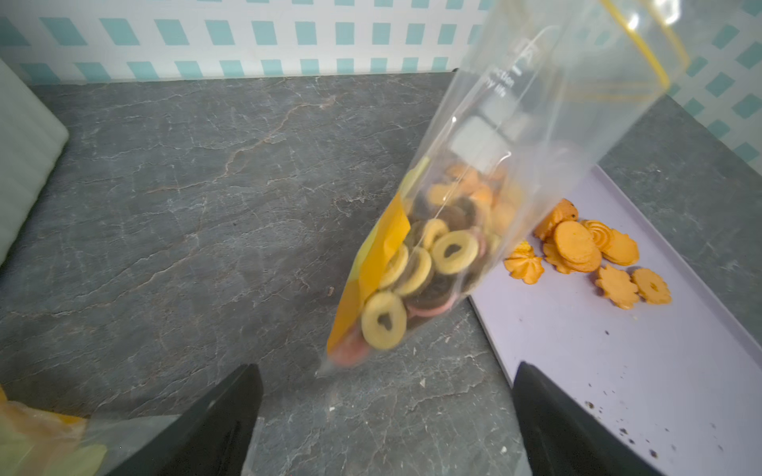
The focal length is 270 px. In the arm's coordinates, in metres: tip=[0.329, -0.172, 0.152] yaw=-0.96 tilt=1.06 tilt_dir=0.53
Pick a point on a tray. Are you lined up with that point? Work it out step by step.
Tray: pixel (660, 369)
Spot straight below the gripper: (360, 401)
Offset right in the image ≈ 0.283 m
Offset up in the image ≈ 0.025 m
Image right, in the arm's axes = (cos(yaw), sin(yaw)) = (cos(-0.96), sin(-0.96)) = (0.574, -0.819)
Image up, in the arm's axes = (-sin(yaw), cos(yaw)) = (0.819, 0.574)
Move = offset right · image right + offset up · image up = 0.283 · (0.574, -0.819) + 0.025 · (0.819, 0.574) = (0.183, -0.217) m
Target = tip + move = (0.329, -0.172) + (0.183, -0.217) = (0.512, -0.389) m
Length of the move = √(0.183² + (-0.217)²) = 0.284 m
Lined up (within 0.02 m)? 0.284 ≥ 0.02, so no
